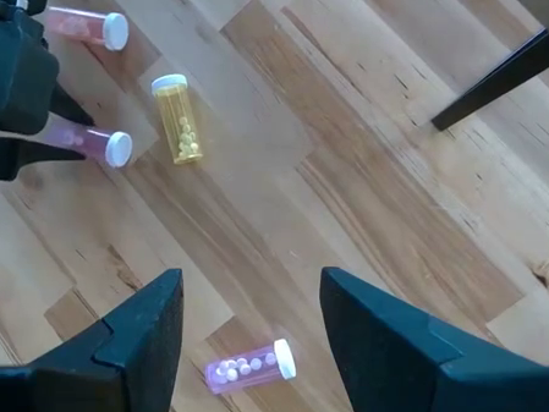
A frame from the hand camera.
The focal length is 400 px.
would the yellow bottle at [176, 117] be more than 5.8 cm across No.
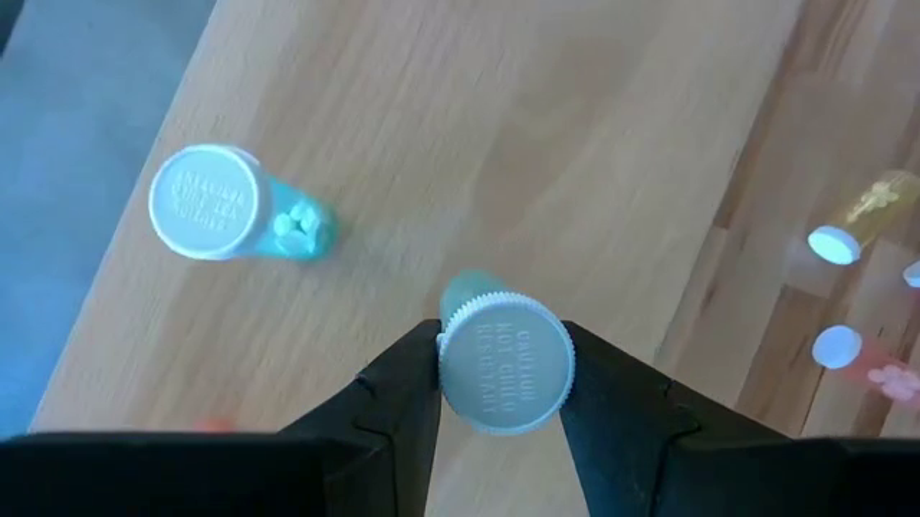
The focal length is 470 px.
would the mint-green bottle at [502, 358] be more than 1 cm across Yes.
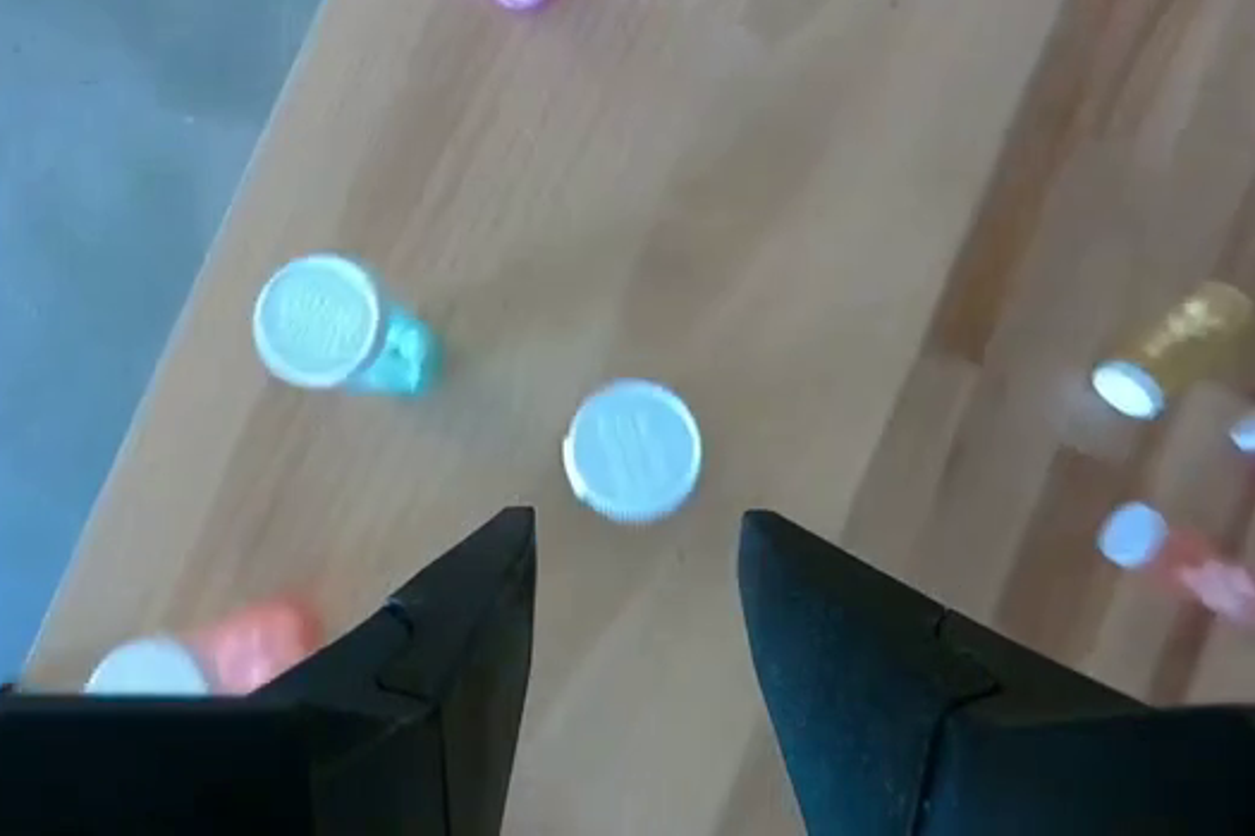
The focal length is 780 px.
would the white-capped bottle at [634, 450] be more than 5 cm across No.
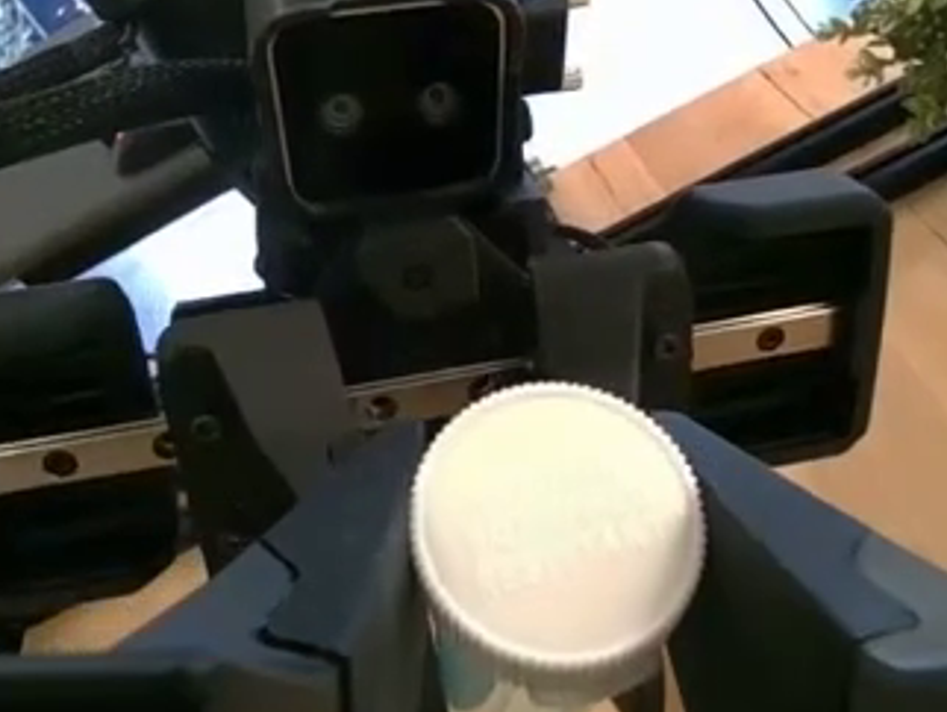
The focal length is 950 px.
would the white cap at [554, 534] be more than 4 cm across No.
